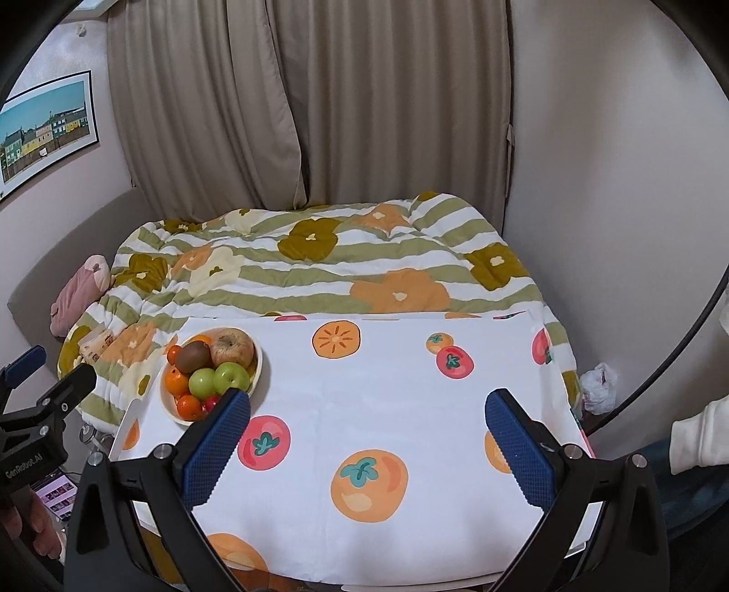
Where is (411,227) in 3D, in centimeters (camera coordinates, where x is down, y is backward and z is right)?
(-34.5, -111.2, 19.3)

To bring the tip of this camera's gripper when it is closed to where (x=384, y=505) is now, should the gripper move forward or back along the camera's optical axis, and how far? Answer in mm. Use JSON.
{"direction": "forward", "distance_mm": 138}

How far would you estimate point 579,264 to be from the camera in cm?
76.7

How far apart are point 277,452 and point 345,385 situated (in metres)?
0.139

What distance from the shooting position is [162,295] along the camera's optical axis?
35.23 inches

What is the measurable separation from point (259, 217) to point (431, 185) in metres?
0.878

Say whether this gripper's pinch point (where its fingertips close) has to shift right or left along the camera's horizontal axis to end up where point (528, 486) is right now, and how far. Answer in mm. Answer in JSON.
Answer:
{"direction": "right", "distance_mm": 53}

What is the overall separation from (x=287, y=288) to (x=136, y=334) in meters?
0.612

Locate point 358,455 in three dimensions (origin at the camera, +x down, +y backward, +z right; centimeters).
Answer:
(18.1, -32.0, -0.8)

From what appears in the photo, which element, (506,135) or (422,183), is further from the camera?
(422,183)

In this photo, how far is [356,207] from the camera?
1.316 m

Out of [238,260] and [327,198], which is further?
[327,198]

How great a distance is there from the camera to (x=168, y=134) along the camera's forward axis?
101.1 centimetres

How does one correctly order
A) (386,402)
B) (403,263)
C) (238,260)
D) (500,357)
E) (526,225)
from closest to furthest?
(386,402)
(500,357)
(403,263)
(238,260)
(526,225)

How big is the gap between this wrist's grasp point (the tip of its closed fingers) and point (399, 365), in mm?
299

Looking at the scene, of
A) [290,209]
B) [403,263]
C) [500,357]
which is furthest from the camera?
[290,209]

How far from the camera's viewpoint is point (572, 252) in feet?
2.614

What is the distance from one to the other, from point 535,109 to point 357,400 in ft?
4.280

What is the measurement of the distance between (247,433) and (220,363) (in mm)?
110

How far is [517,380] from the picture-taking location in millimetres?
375

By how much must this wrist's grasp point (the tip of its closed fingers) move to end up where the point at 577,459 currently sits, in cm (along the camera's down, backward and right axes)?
(1.0, 7.0, 6.5)

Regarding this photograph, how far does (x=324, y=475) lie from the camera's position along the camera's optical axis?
299 mm

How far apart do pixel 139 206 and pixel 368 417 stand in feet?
5.759

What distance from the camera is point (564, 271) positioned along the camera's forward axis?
0.869 metres

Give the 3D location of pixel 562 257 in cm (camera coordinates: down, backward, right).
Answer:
(-20.7, -86.6, 76.0)

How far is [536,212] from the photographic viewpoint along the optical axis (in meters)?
1.005

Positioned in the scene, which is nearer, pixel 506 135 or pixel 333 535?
pixel 333 535
